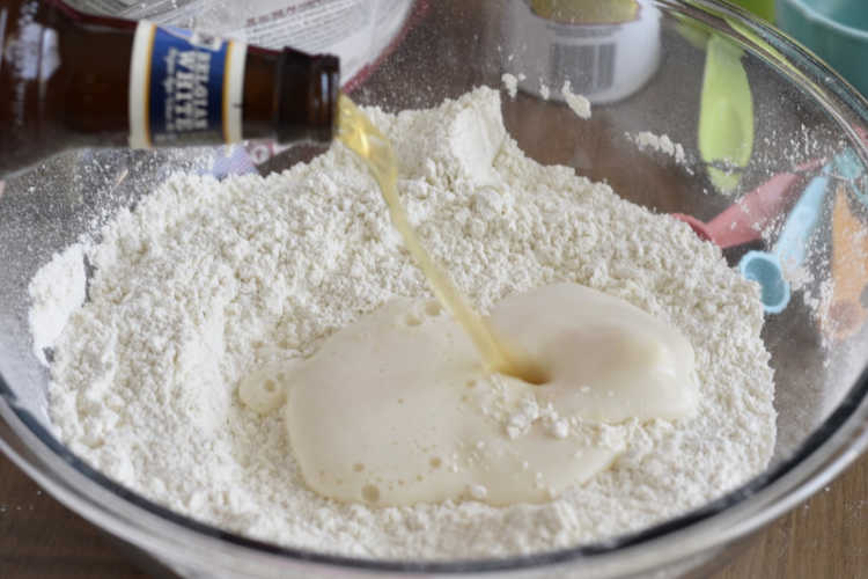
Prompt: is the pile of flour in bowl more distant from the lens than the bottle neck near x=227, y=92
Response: yes

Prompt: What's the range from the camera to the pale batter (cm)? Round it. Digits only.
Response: 44

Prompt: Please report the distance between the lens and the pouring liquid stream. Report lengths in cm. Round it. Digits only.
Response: 46

